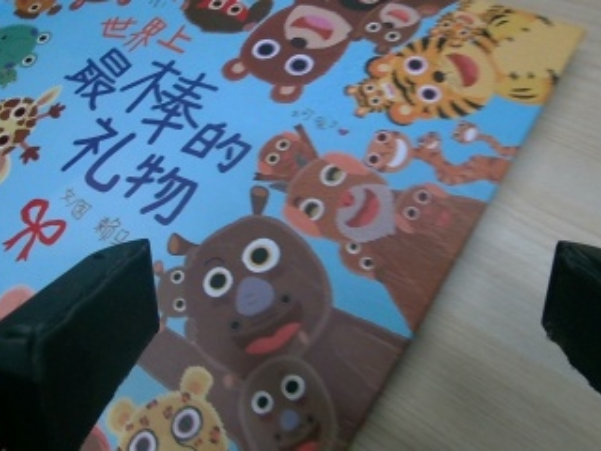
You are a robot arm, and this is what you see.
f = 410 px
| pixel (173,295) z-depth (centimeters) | 13.9 |
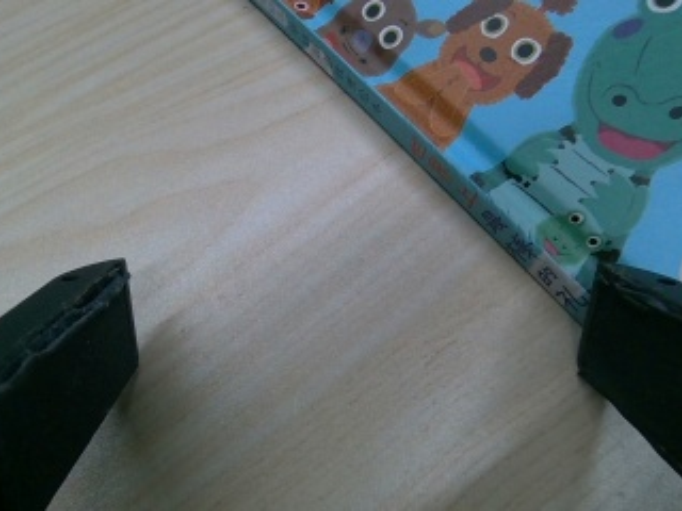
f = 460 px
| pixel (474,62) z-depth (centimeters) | 12.5 |
